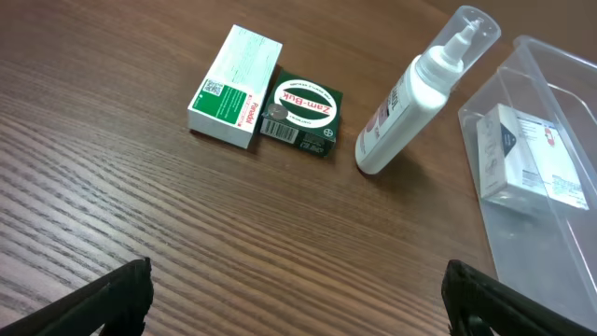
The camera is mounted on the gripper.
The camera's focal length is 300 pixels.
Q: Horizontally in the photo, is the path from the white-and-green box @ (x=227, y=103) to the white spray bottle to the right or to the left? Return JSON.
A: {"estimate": "right"}
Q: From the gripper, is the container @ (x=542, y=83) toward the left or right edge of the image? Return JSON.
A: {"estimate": "right"}
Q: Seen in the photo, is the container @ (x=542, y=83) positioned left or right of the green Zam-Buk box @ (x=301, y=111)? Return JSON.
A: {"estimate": "right"}
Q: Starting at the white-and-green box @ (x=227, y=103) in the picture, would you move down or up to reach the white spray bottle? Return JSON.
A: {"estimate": "up"}
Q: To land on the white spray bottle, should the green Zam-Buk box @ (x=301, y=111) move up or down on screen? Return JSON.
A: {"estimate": "up"}
